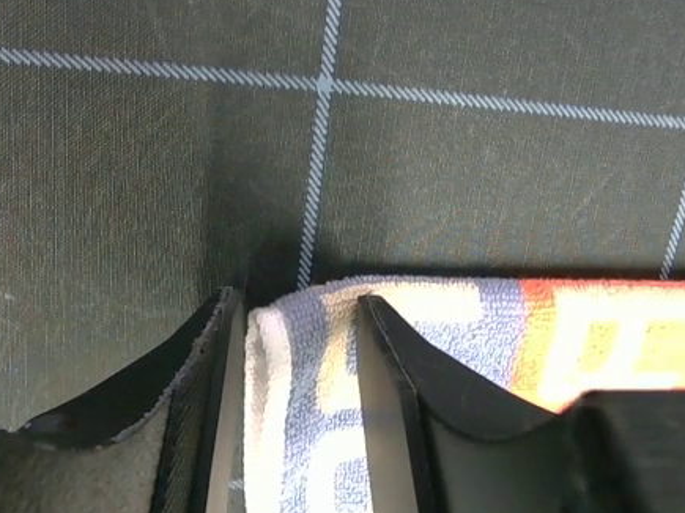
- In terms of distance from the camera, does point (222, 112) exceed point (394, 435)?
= Yes
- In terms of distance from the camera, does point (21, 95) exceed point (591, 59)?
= No
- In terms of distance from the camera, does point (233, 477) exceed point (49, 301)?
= Yes
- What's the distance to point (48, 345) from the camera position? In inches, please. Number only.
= 5.7
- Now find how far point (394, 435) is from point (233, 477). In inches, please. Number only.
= 3.8
